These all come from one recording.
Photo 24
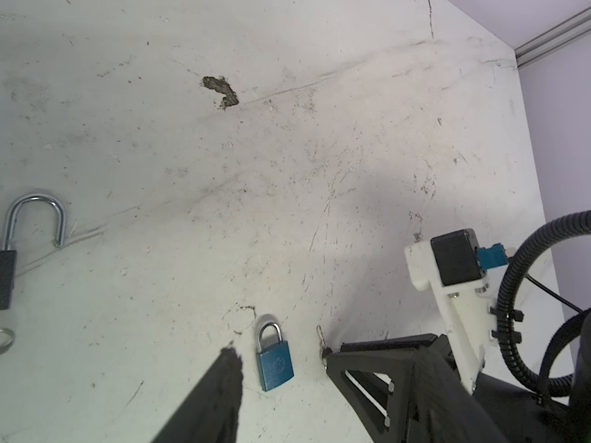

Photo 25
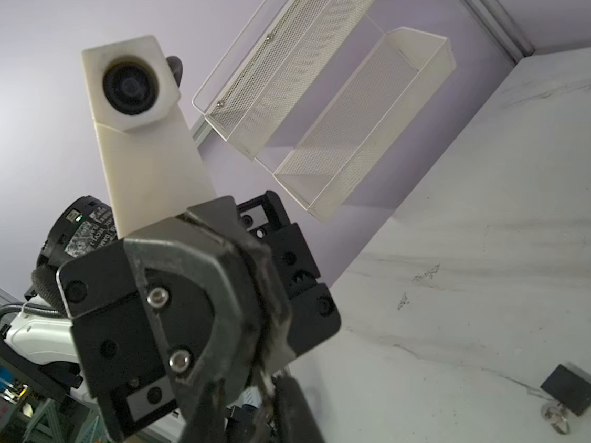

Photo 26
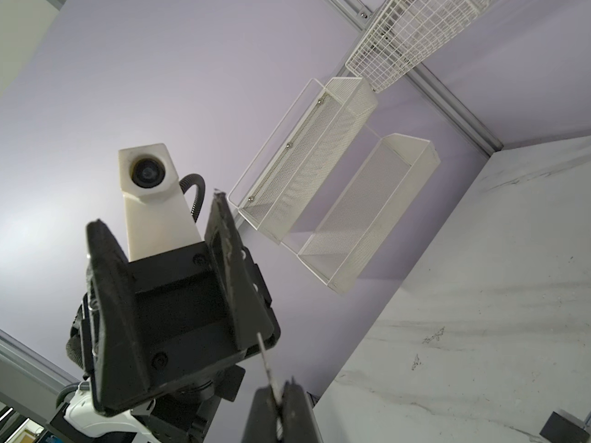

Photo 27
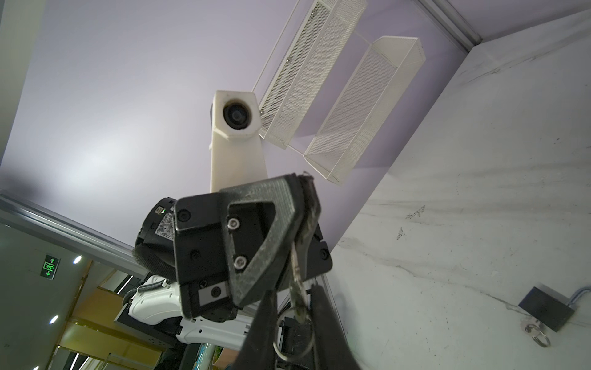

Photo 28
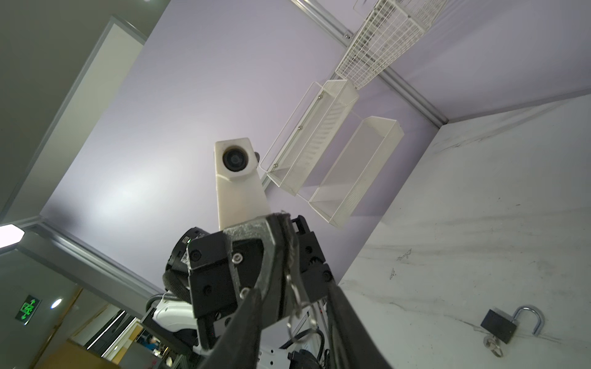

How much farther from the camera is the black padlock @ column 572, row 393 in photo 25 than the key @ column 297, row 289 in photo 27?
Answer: 227 millimetres
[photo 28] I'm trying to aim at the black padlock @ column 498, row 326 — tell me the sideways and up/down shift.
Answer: 299 millimetres to the right / 223 millimetres down
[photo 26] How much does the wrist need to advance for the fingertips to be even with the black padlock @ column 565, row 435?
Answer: 126 millimetres
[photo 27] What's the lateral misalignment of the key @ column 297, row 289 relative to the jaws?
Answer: 3 millimetres to the right
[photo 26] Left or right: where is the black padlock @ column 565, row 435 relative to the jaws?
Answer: right
